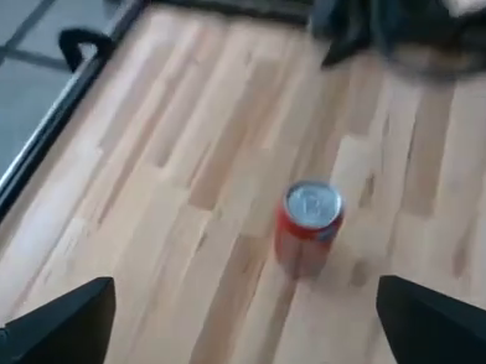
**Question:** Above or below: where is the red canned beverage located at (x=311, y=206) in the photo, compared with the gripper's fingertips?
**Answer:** Above

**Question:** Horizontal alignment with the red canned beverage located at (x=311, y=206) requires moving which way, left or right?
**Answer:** Right

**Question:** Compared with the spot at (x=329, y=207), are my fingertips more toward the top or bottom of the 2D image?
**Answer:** Bottom

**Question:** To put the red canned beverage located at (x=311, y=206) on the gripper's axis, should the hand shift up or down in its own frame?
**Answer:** Down

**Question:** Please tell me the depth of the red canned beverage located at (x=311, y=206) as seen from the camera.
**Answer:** 15.0 in

